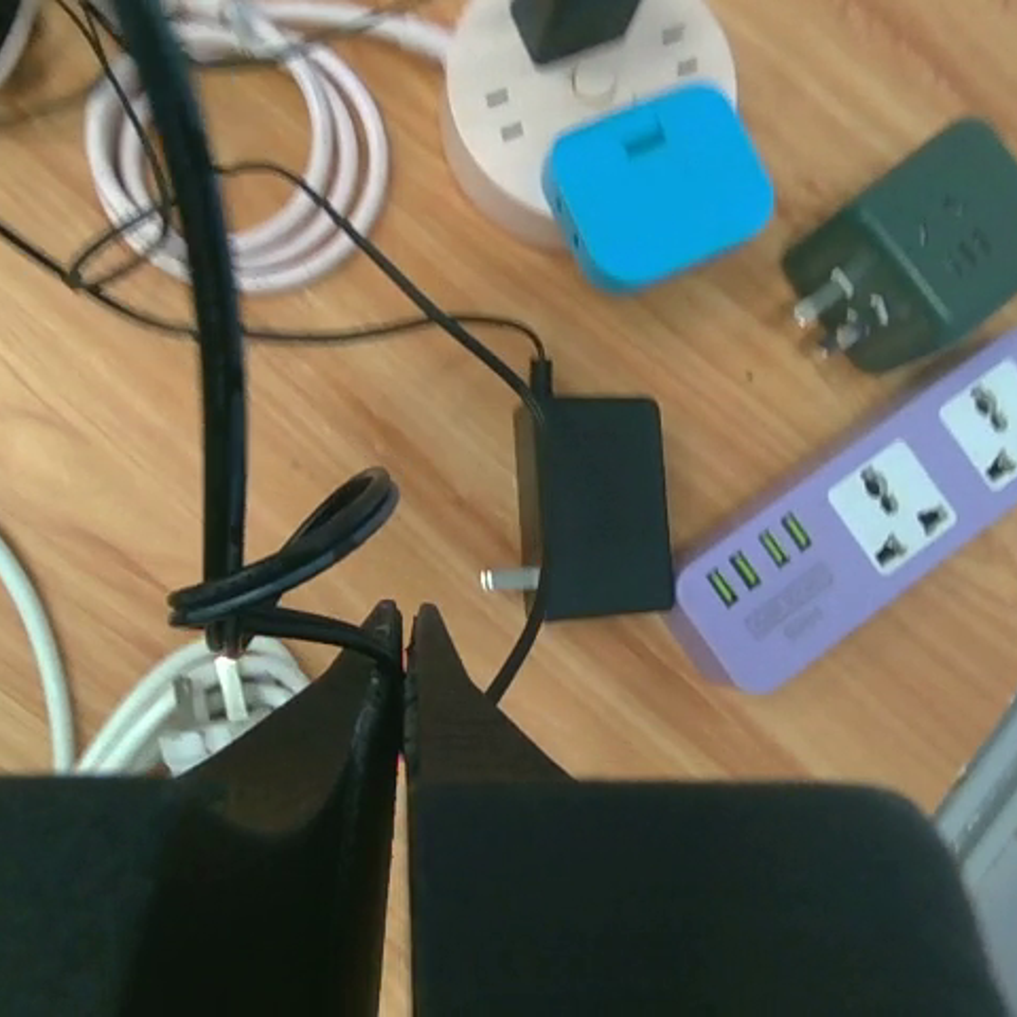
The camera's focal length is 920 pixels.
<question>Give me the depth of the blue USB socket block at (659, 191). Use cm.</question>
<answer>~28.8 cm</answer>
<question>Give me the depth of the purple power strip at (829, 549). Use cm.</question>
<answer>~29.8 cm</answer>
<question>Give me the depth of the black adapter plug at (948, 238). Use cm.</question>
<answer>~28.3 cm</answer>
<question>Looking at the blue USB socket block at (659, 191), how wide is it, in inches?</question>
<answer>~2.6 in</answer>
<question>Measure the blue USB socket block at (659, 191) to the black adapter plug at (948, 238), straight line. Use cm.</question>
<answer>~9.1 cm</answer>
